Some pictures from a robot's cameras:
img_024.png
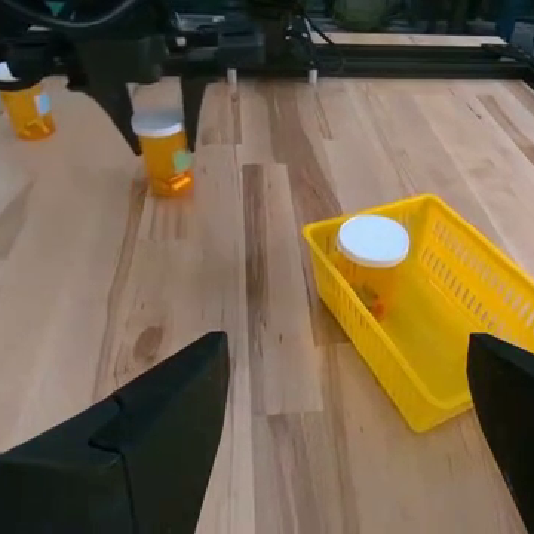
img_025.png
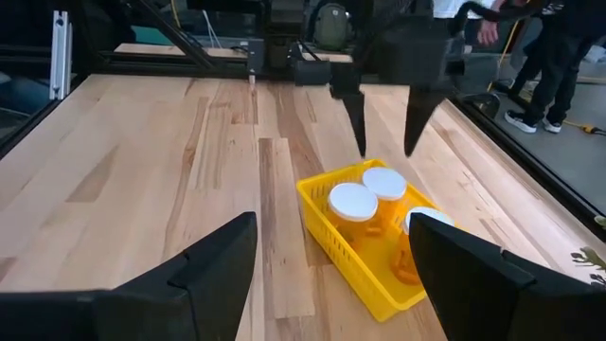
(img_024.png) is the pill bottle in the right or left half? left
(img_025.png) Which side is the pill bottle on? right
